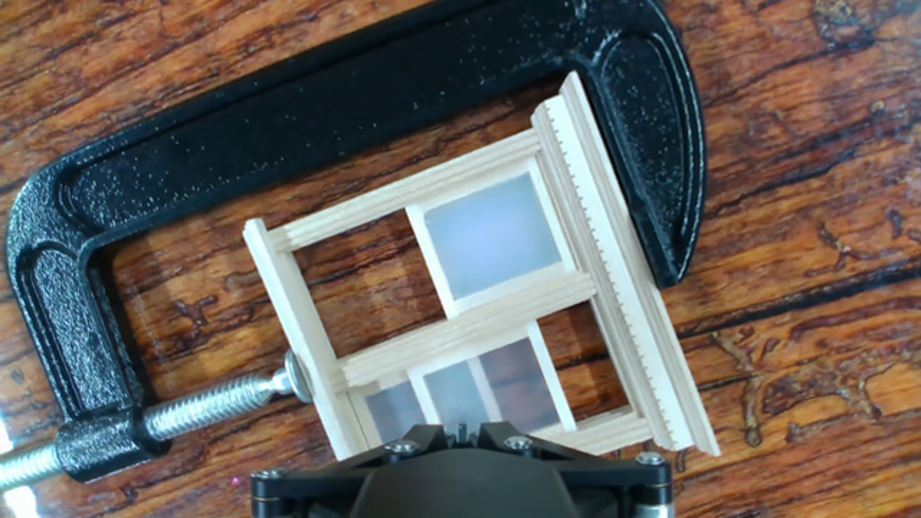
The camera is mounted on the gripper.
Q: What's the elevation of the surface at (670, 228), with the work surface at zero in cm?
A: 1.8 cm
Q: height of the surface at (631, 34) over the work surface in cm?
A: 1.7 cm
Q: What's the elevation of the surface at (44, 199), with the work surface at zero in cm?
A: 1.5 cm
